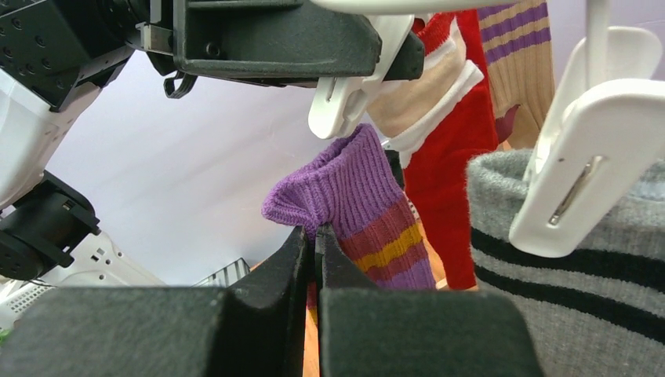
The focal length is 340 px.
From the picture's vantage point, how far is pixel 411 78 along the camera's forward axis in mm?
124

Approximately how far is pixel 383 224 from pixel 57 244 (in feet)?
1.250

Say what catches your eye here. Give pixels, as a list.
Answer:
- clipped grey striped sock (565,283)
- white cuff (436,116)

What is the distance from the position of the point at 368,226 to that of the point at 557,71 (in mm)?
683

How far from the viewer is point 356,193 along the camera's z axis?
14.2cm

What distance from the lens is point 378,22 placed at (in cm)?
11.7

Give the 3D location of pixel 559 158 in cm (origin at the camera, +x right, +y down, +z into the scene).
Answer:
(4.6, -0.6, 6.7)

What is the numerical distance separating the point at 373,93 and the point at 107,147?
0.657 metres

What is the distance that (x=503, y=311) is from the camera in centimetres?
3.4

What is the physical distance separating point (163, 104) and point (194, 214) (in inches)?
9.53

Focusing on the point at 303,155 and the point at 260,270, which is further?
the point at 303,155

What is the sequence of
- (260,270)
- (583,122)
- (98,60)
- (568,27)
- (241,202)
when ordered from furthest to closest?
1. (241,202)
2. (568,27)
3. (98,60)
4. (260,270)
5. (583,122)

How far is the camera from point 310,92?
0.711 metres

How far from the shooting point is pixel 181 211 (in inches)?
28.47

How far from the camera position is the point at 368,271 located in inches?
5.89

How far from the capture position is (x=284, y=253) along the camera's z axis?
0.346ft

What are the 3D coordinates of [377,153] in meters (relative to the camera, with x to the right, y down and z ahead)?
(0.021, -0.014, 0.145)

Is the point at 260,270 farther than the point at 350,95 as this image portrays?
No
